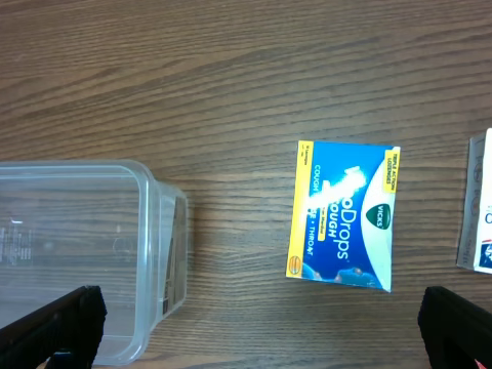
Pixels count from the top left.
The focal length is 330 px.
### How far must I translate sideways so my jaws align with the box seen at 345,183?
Right: 0.069 meters.

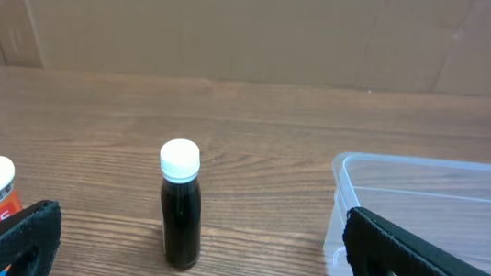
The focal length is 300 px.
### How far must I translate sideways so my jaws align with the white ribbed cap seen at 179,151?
Left: 0.016 meters.

